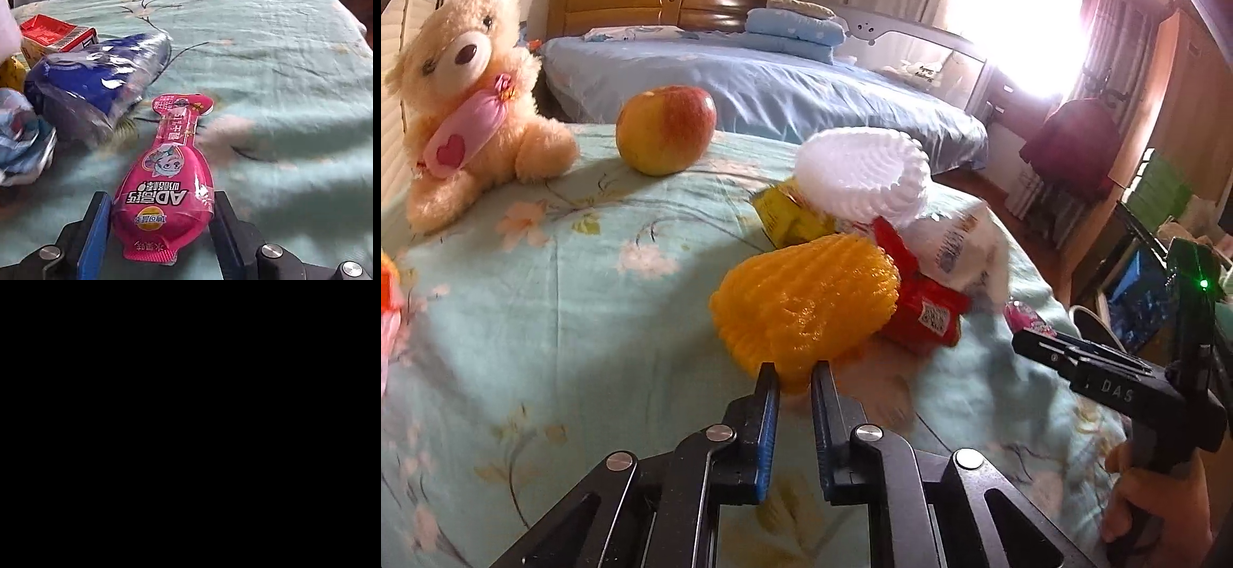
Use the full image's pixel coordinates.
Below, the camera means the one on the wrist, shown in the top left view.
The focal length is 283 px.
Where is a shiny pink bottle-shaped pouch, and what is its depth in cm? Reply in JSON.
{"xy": [168, 178], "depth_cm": 11.7}
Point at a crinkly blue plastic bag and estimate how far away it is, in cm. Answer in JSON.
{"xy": [97, 82], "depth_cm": 14.4}
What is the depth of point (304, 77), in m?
0.18
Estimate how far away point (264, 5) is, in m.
0.25
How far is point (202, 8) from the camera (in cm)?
26.6
